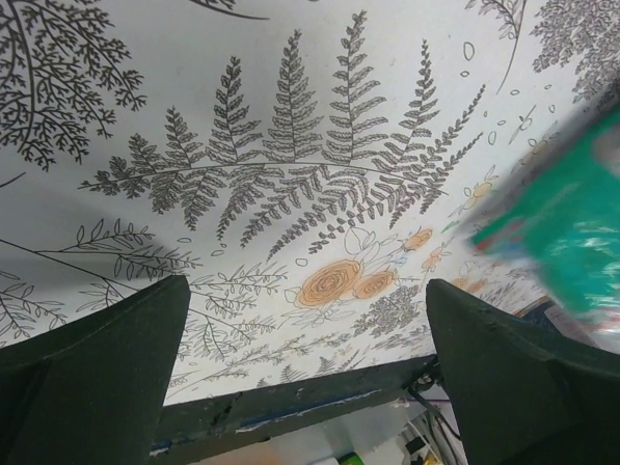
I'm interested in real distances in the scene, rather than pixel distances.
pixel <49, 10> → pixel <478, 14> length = 120 millimetres
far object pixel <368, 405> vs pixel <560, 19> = Pixel <368, 405>
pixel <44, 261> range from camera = 123 millimetres
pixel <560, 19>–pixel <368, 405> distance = 475 millimetres
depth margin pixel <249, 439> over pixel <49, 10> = 297 millimetres
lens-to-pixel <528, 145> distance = 209 millimetres
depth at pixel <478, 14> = 130 millimetres
